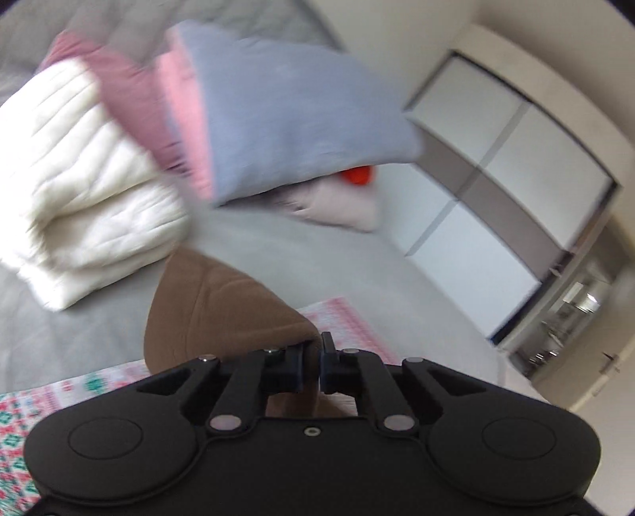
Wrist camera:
(1) What's the spatial distance between the grey bed at (277, 253) and the surface at (432, 33)? Round it.
Solution: Around 2.07 meters
(2) The surface at (521, 434) is how far from the camera? Round it.
Solution: Around 0.05 meters
(3) Depth reading at the white quilt at (79, 178)? Round it.
Solution: Around 0.23 meters
(4) Quick one: the surface at (432, 33) or the grey bed at (277, 253), which is farther out from the camera?
Solution: The surface at (432, 33)
(5) How far back from the lens is the surface at (374, 300)? Round it.
Solution: Around 0.71 meters
(6) closest to cam between the surface at (495, 55) and the surface at (247, 87)?
Solution: The surface at (247, 87)
